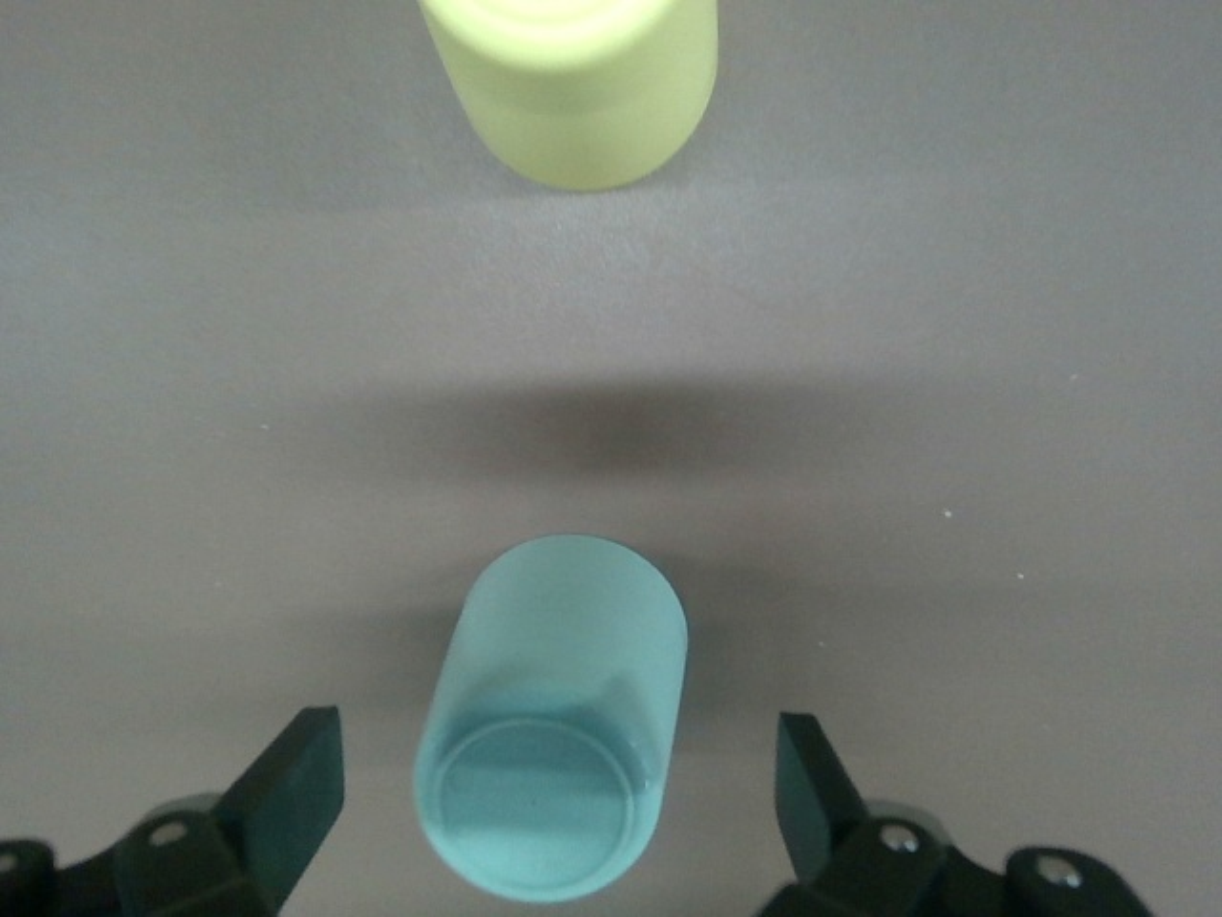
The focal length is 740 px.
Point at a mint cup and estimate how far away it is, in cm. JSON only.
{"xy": [554, 746], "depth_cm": 15.9}
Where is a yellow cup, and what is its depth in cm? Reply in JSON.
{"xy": [573, 86], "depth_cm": 14.5}
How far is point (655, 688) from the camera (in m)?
0.185
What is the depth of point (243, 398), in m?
0.231
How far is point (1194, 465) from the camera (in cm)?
22.6
